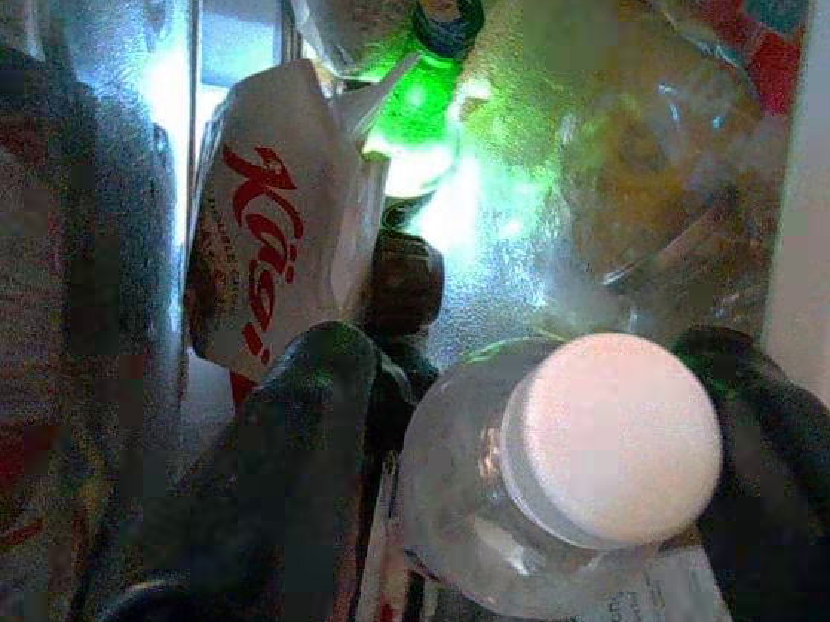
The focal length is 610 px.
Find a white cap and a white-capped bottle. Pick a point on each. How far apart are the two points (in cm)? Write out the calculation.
White cap: pixel (612, 449), depth: about 7.4 cm
White-capped bottle: pixel (556, 460), depth: about 7.3 cm
Difference in the image plane: about 0.7 cm
Depth difference = 7.4 - 7.3 = 0.1 cm
Total distance = sqrt(difference in the image plane^2 + depth difference^2) = sqrt(0.7^2 + 0.1^2) = 0.7 cm
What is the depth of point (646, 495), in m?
0.073
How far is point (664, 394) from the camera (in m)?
0.077
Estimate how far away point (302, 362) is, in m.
0.084
